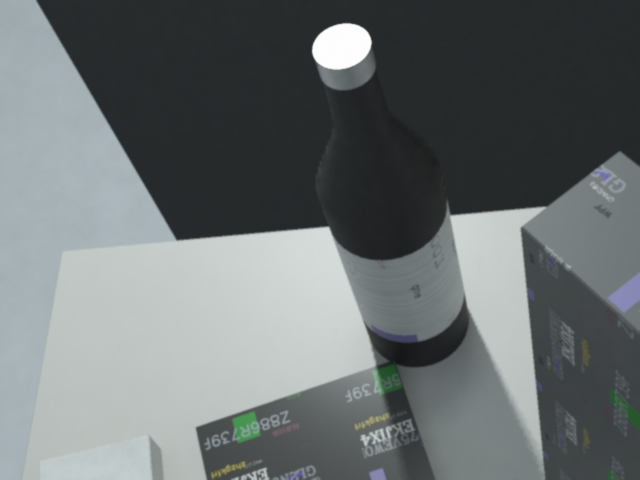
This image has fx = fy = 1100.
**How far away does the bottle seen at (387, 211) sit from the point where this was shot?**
The camera sees the bottle seen at (387, 211) at a depth of 633 millimetres.

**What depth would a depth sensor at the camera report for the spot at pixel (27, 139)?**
From the lens, the spot at pixel (27, 139) is about 2154 millimetres away.

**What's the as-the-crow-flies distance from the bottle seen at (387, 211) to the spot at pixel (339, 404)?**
The distance separating the bottle seen at (387, 211) and the spot at pixel (339, 404) is roughly 199 millimetres.

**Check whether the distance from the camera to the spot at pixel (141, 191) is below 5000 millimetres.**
yes

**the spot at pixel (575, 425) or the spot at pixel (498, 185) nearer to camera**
Of the spot at pixel (498, 185) and the spot at pixel (575, 425), the one nearer the lens is the spot at pixel (575, 425).

